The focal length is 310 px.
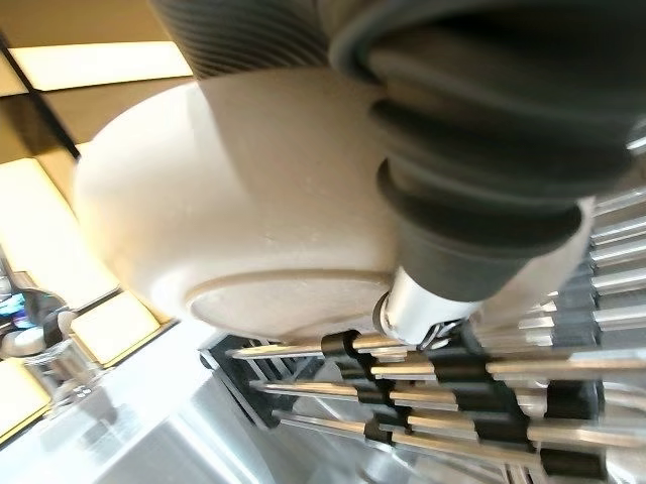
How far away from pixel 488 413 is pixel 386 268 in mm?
54

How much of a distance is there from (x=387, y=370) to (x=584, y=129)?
104 millimetres

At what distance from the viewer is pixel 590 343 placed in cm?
15.3

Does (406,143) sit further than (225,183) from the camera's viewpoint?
No

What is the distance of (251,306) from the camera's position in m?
0.138

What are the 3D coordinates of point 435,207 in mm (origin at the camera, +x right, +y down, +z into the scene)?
(24, -12, 72)

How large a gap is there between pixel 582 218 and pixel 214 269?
0.107 meters

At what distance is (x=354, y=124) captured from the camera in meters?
0.091

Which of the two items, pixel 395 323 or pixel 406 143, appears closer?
pixel 406 143

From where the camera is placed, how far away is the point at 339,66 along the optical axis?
6.3 cm

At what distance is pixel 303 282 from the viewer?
121 millimetres

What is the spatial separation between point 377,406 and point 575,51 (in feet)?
0.453

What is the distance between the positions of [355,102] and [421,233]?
0.043 metres

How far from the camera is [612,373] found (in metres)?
0.078

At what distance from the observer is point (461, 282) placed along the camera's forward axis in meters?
0.078

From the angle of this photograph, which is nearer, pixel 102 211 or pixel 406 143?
pixel 406 143

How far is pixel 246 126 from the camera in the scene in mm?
89

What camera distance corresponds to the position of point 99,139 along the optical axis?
10.1 cm

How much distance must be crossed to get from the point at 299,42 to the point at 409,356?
10.9 centimetres

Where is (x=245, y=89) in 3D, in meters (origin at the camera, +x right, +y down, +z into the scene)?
(-0.023, -0.047, 0.086)

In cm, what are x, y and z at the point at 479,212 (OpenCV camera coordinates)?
(3.2, -1.0, 6.7)
